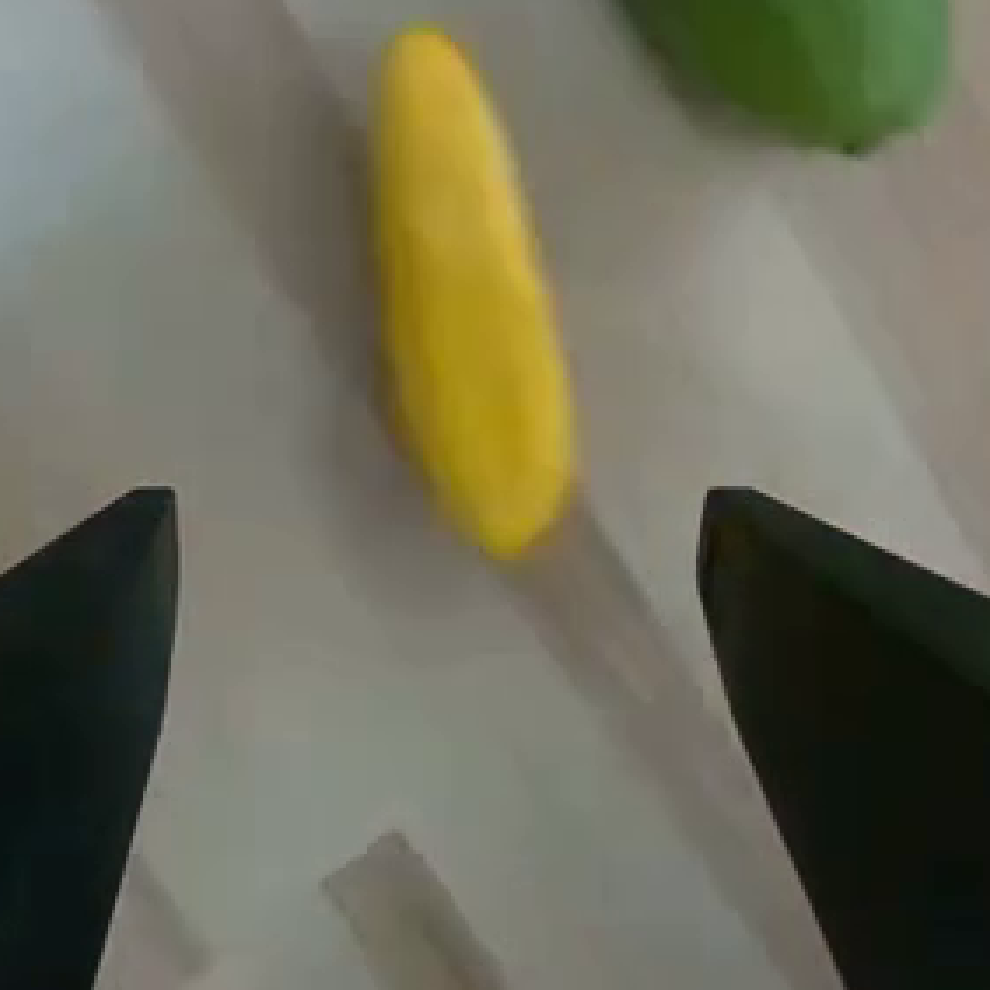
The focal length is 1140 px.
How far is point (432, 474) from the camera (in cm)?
13.8
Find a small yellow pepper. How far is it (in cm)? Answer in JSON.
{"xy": [470, 292], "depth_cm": 13.2}
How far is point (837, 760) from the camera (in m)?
0.09
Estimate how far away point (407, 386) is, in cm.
13.6
